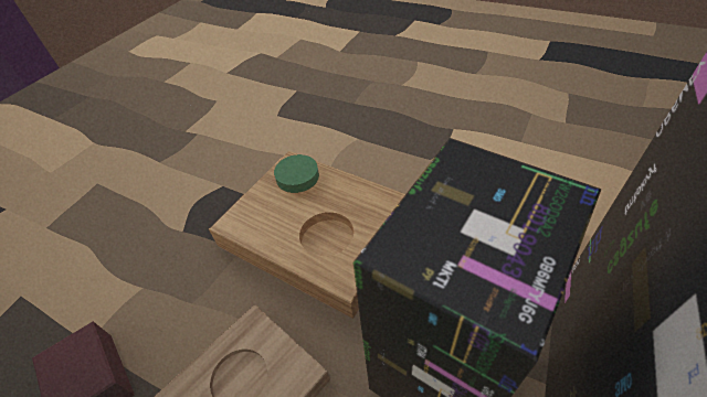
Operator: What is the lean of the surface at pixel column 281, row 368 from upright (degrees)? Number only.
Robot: 90
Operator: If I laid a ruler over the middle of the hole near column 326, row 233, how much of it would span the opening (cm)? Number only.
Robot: 3.4
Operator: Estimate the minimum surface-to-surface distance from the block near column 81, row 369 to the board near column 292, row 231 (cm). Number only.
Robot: 7.7
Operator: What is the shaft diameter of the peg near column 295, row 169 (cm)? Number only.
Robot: 3.0
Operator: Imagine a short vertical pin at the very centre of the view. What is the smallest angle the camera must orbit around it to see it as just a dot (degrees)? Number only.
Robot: 42
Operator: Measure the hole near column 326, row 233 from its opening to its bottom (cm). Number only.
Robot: 0.8
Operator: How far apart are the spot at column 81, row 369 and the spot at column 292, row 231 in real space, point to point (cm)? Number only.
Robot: 12.6
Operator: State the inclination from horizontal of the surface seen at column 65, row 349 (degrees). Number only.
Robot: 0
